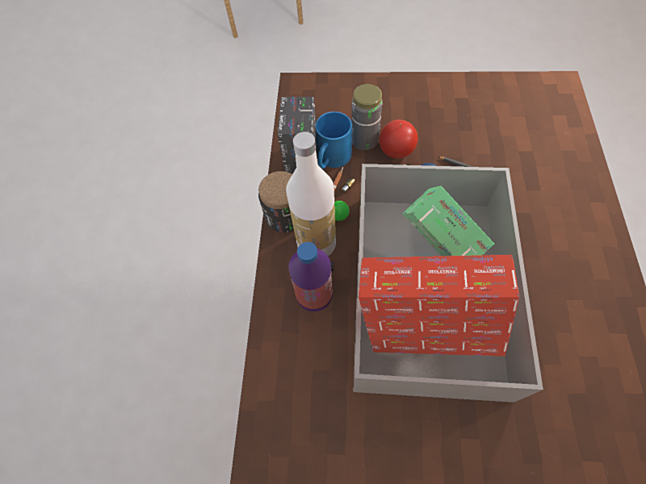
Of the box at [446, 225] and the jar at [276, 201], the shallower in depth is the box.
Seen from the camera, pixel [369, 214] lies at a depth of 892 mm.
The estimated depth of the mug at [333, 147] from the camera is 895 mm.
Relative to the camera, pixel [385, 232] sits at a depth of 872 mm.
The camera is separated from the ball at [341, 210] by 860 mm.
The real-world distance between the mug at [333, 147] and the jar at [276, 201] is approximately 185 mm.
